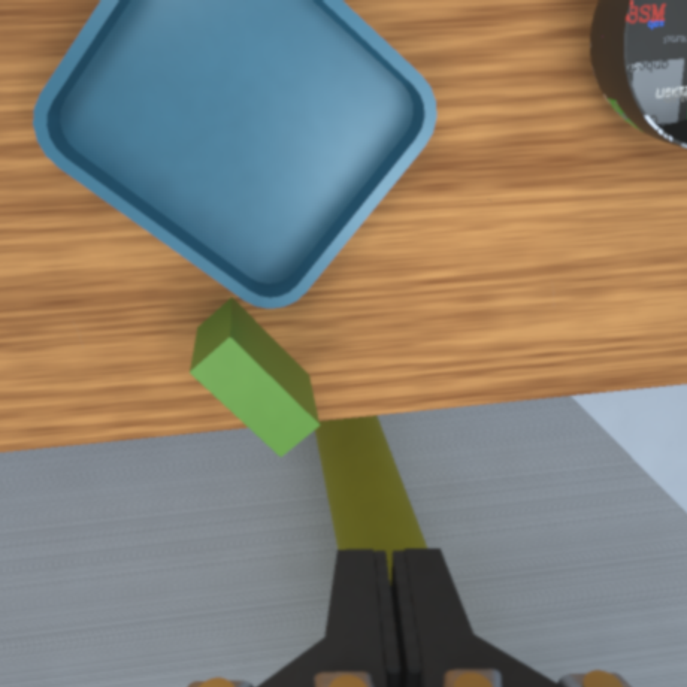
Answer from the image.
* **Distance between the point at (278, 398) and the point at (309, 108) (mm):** 165
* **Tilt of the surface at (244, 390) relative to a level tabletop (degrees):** 0
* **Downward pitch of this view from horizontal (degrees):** 68
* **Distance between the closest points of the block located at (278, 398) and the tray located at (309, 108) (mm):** 11
